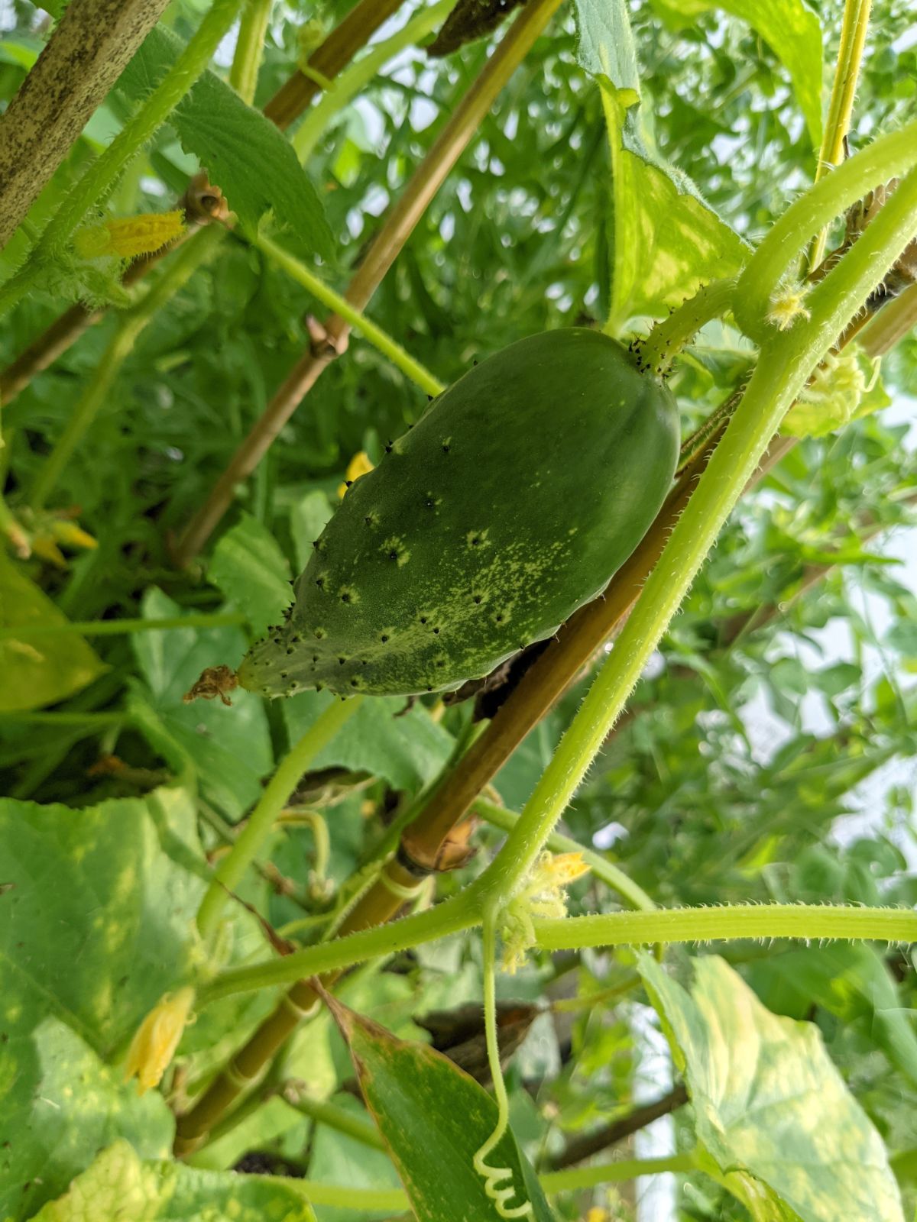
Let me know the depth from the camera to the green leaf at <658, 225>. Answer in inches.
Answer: 11.1
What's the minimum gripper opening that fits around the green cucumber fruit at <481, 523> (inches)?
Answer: 1.8
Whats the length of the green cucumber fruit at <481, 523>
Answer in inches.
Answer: 3.7
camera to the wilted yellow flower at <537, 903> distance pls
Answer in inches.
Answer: 10.8
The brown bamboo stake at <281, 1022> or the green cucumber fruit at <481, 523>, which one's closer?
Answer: green cucumber fruit
